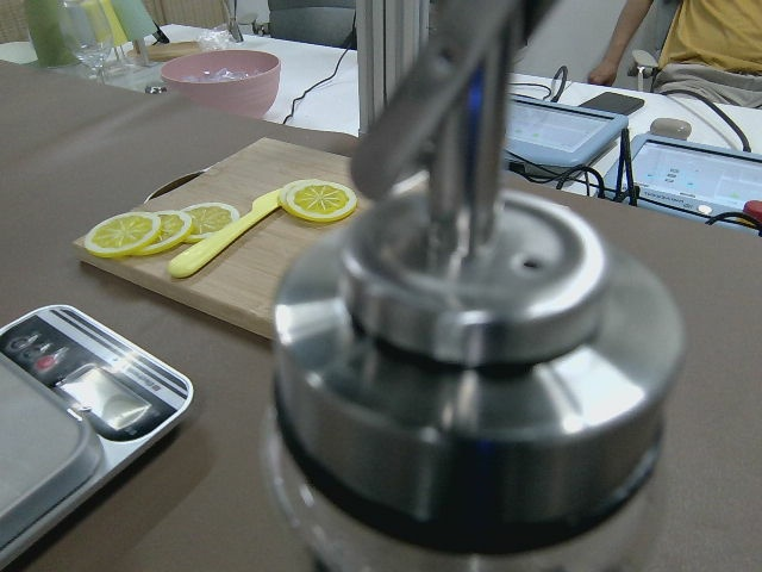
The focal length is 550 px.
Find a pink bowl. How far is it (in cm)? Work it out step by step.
Position in the image: (250, 95)
Edges: (164, 67), (277, 88)
Apparent size = √((277 − 164)² + (88 − 67)²) = 115 px
Real size ≈ 19.4 cm
Depth = focal length × real size / apparent size = 550 × 19.4 / 115 = 92.8 cm
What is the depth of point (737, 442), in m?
0.29
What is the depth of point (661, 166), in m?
0.73
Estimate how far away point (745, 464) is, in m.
0.28
